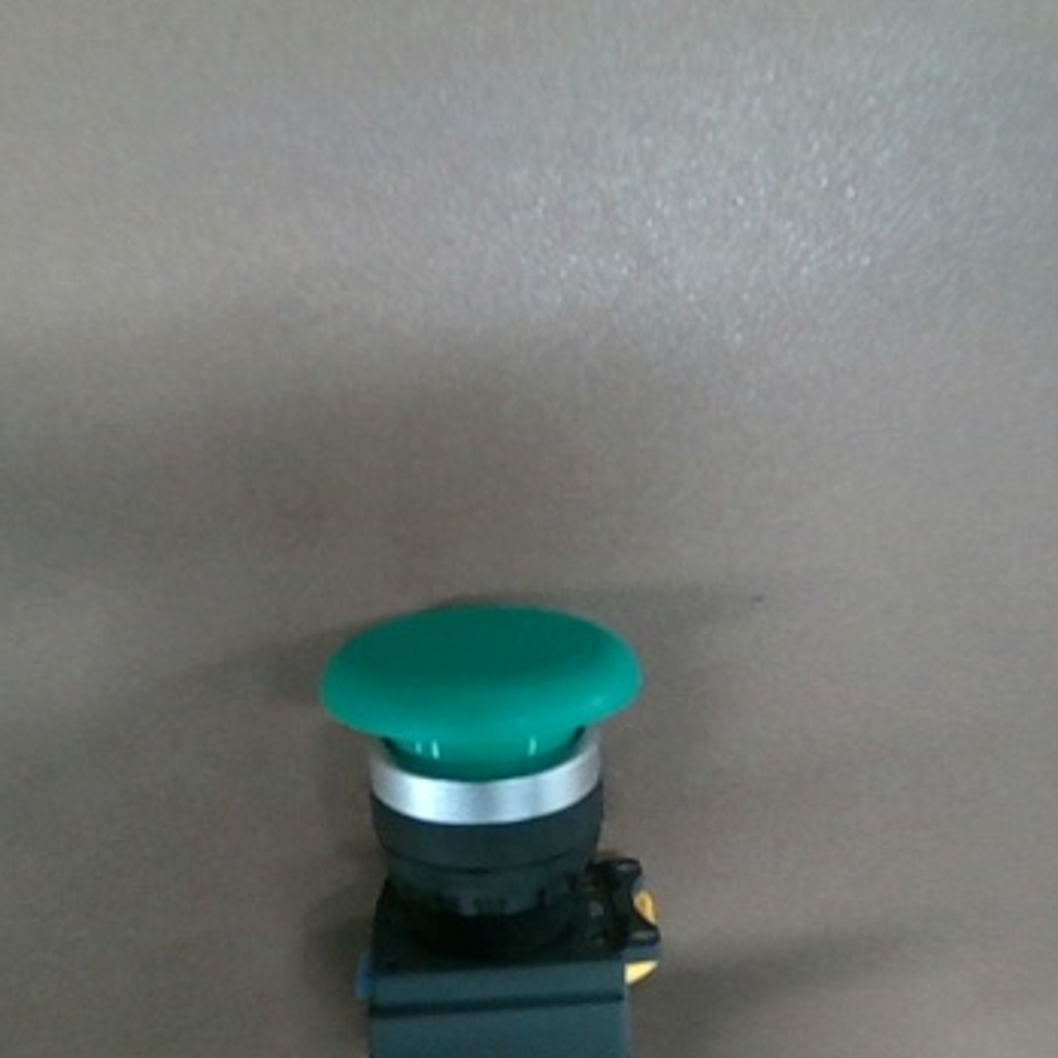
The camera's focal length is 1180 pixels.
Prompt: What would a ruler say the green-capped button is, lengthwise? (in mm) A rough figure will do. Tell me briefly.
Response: The maximum extent of the green-capped button is roughly 38 millimeters.

